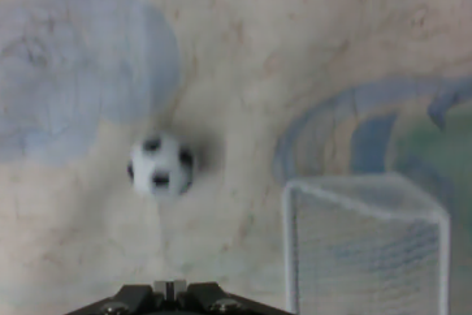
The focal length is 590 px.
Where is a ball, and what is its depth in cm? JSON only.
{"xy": [164, 160], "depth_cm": 30.7}
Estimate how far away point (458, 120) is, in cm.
30.1
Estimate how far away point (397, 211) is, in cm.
31.0
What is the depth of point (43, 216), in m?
0.315
